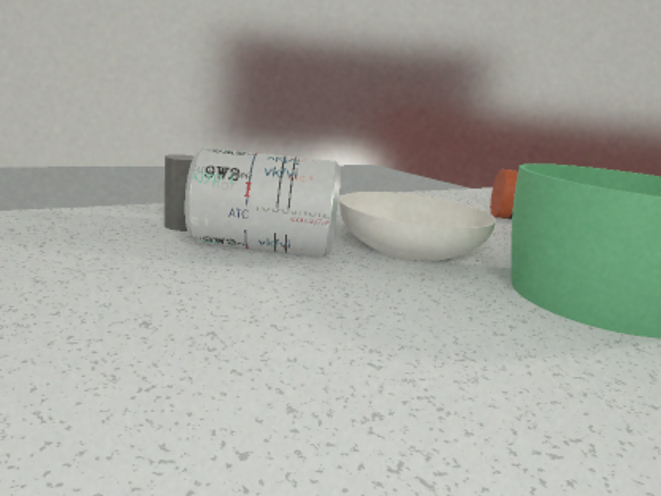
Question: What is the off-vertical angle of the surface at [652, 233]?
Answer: roughly 6°

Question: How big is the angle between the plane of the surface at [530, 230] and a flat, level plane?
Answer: roughly 81°

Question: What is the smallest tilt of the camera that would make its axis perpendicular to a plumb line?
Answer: roughly 17°

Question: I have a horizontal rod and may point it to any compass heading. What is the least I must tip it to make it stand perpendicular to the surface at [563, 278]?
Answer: roughly 12°

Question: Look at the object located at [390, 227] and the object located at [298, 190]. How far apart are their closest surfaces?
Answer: roughly 0.7 cm

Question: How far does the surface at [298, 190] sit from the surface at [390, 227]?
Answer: roughly 7.8 cm

